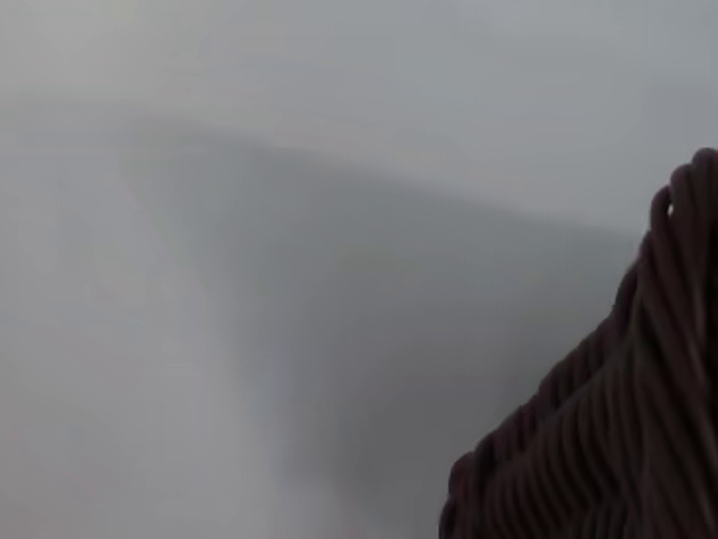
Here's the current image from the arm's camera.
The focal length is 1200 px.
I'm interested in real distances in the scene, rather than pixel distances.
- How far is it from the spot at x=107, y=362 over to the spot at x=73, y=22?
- 11.4 centimetres.
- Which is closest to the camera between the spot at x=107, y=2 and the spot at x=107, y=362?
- The spot at x=107, y=362.
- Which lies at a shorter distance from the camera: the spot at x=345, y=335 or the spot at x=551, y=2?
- The spot at x=345, y=335.
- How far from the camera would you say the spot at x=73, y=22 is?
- 37.1 centimetres.
